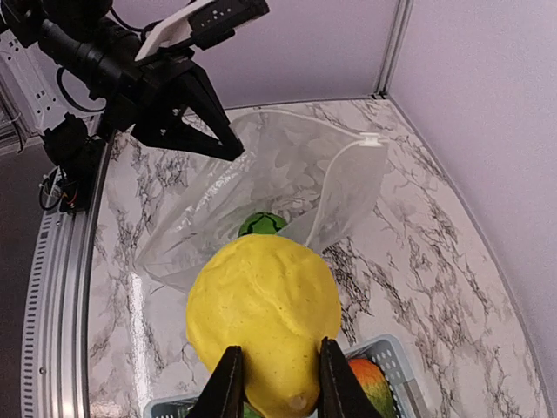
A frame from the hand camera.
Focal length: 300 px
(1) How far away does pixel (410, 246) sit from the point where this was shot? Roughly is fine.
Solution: Around 19 inches.
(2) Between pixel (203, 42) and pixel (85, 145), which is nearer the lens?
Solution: Pixel (203, 42).
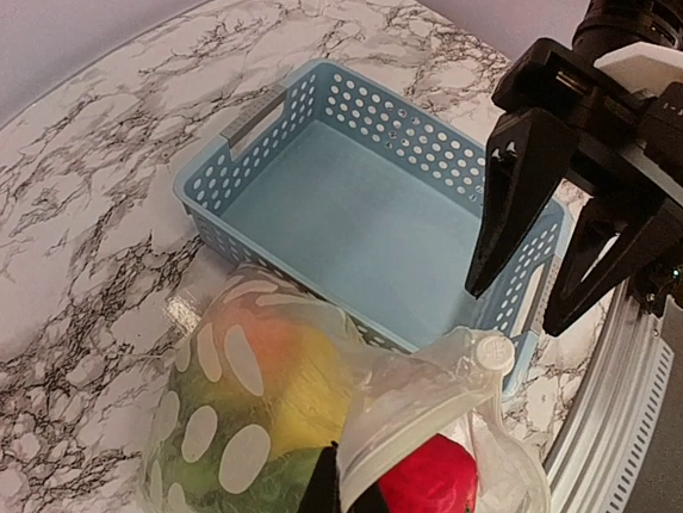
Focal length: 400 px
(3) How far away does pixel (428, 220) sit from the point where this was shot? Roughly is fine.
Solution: Around 16 inches.
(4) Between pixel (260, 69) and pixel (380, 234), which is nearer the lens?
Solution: Pixel (380, 234).
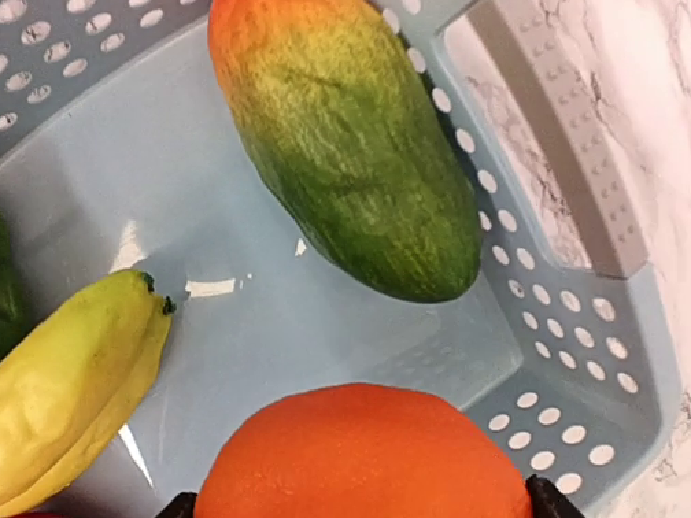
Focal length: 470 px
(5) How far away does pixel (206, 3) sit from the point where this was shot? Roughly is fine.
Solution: Around 6 inches.
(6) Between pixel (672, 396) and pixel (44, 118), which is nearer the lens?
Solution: Pixel (672, 396).
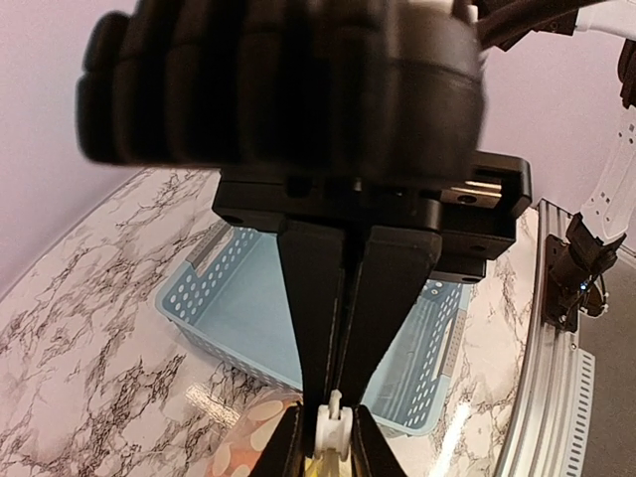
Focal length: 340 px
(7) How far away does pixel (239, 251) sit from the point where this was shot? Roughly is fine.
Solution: Around 17 inches.
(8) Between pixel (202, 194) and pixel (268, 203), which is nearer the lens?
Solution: Pixel (268, 203).
